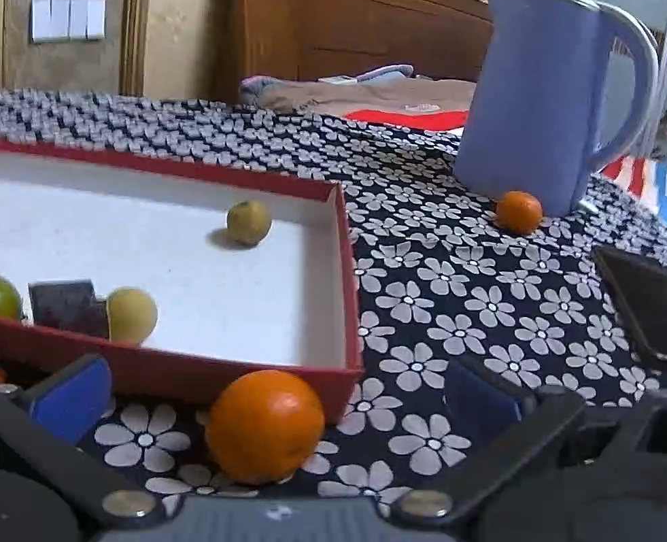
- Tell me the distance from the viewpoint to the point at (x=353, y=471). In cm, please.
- around 18.8 centimeters
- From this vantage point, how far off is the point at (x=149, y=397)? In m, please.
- around 0.204 meters
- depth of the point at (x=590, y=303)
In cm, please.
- around 33.8 centimeters
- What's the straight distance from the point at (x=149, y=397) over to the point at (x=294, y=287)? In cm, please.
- around 11.8 centimeters
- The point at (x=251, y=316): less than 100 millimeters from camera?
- nope
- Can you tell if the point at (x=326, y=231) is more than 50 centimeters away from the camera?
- nope
